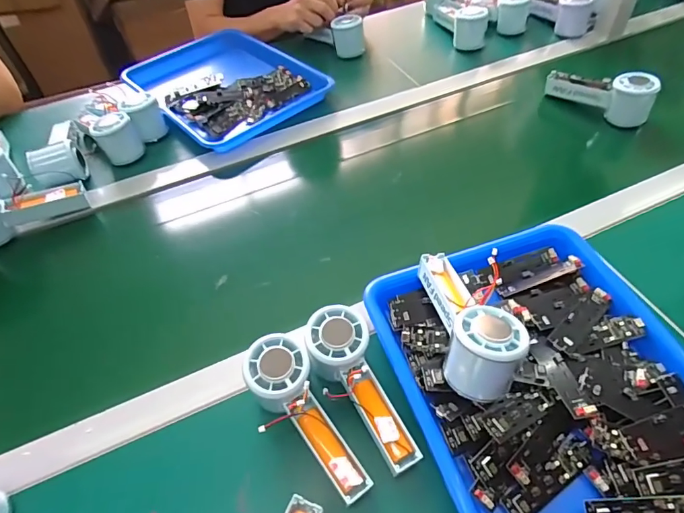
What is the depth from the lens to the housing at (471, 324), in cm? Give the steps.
Opposite edges: (418, 266), (525, 359)
True size across the line of sight ≈ 12.8 cm
Apparent size = sqrt((525 - 418)^2 + (359 - 266)^2) = 142 px
Focal length ≈ 450 px
Distance = focal length * true size / apparent size = 450 * 12.8 / 142 = 40.6 cm
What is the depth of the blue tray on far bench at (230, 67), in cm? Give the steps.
Opposite edges: (121, 73), (333, 86)
True size across the line of sight ≈ 37.8 cm
Apparent size = sqrt((333 - 121)^2 + (86 - 73)^2) = 212 px
Distance = focal length * true size / apparent size = 450 * 37.8 / 212 = 80.2 cm
